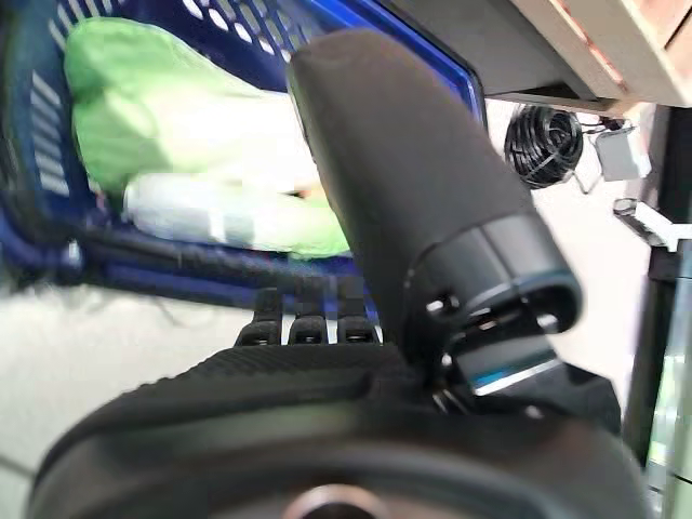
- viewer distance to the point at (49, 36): 25.6 cm
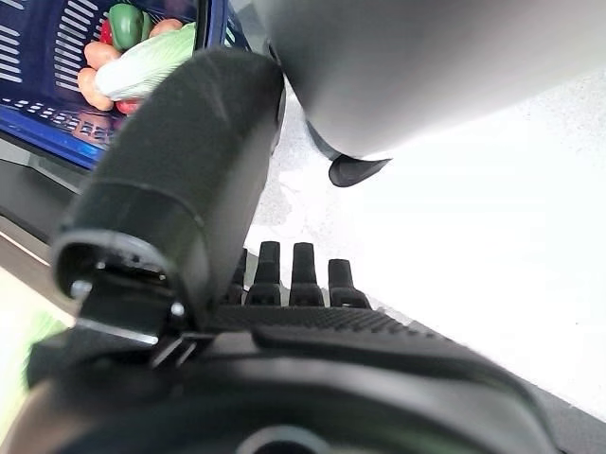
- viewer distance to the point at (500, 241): 54.9 cm
